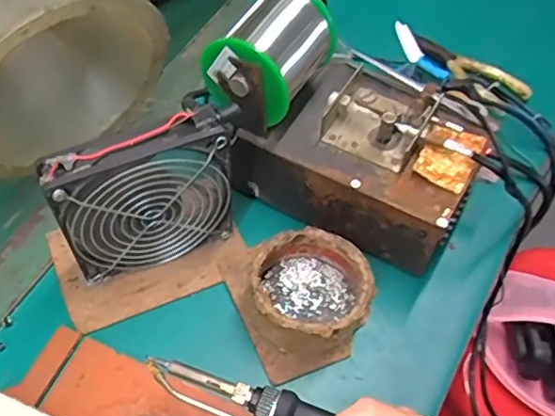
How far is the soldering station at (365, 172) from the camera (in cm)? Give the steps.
Endpoints: (239, 132), (450, 232)
Physical size ~ 18.0 cm
Apparent size = sqrt((450 - 239)**2 + (232 - 132)**2) = 233 px
Focal length ~ 570 px
Distance = focal length * physical size / apparent size = 570 * 18.0 / 233 = 44.0 cm
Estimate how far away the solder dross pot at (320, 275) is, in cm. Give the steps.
Endpoints: (251, 282), (374, 282)
Physical size ~ 8.9 cm
Apparent size = 374 - 251 = 123 px
Distance = focal length * physical size / apparent size = 570 * 8.9 / 123 = 41.2 cm
